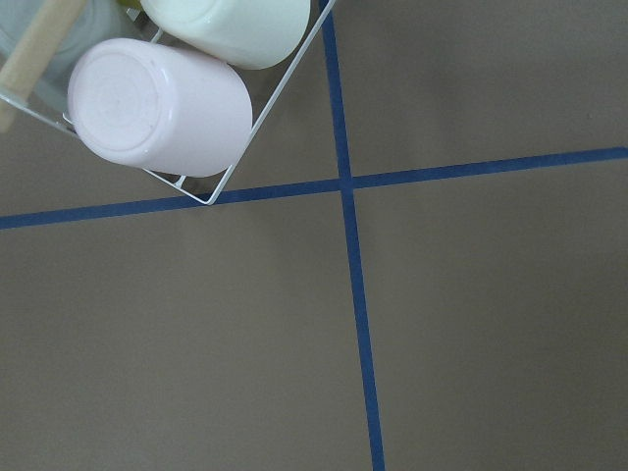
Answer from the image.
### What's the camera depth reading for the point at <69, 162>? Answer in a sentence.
Judging by eye, the point at <69, 162> is 0.37 metres from the camera.

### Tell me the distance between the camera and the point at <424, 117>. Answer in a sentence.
The point at <424, 117> lies at roughly 0.37 metres from the camera.

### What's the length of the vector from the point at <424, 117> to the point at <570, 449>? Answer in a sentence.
Between the point at <424, 117> and the point at <570, 449>, the distance is 0.30 metres.

